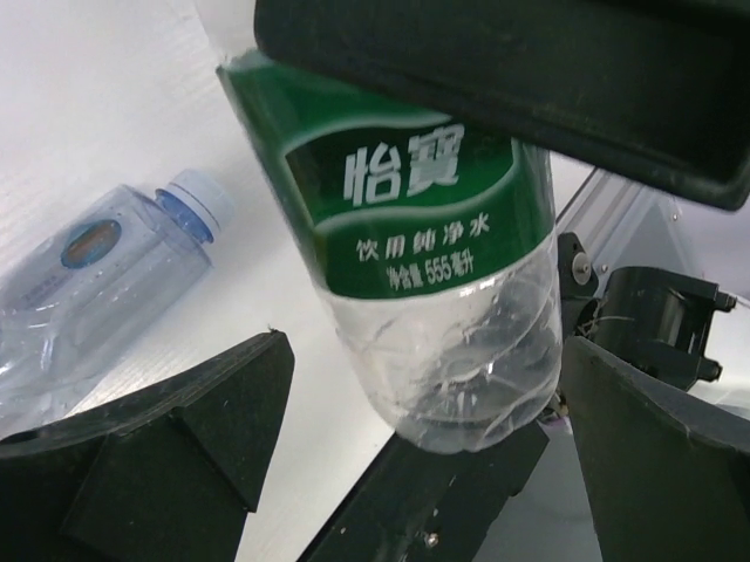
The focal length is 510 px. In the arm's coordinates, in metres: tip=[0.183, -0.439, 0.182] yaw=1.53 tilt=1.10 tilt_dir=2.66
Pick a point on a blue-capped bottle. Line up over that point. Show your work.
Blue-capped bottle: at (101, 269)
Where the gripper would land: (424, 343)
Gap right in the picture ≈ -0.063 m
Gap up in the picture ≈ 0.028 m
Picture right, in the arm's axes = (cos(yaw), sin(yaw)) = (cos(1.53), sin(1.53)) = (0.041, 0.999)
Picture up, in the arm's axes = (-sin(yaw), cos(yaw)) = (-0.999, 0.041)
Move = gap right · picture right + gap up · picture up = -0.063 · (0.041, 0.999) + 0.028 · (-0.999, 0.041) = (-0.031, -0.062) m
Target = tip + move = (0.183, -0.439) + (-0.031, -0.062) = (0.152, -0.501) m
Length of the move = √((-0.031)² + (-0.062)²) = 0.069 m
Lined up before moving (within 0.02 m)? 0.069 ≥ 0.02, so no
